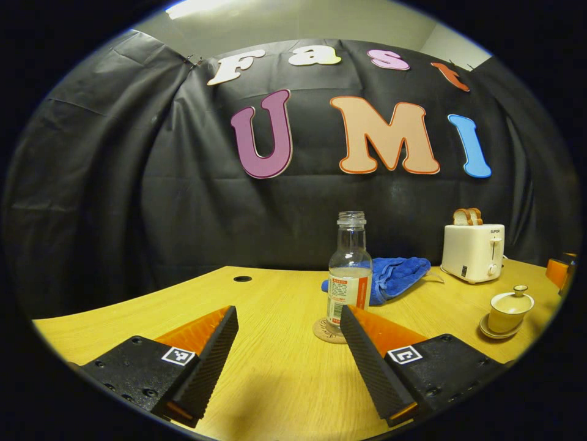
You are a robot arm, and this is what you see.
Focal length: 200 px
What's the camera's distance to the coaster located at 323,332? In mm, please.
Looks like 240 mm.

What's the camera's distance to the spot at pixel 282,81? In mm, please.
Looks like 575 mm.

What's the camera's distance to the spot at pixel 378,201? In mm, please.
Looks like 533 mm.

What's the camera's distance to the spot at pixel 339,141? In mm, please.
Looks like 545 mm.

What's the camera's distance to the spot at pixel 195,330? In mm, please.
Looks like 95 mm.

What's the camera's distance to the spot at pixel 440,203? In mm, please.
Looks like 485 mm.

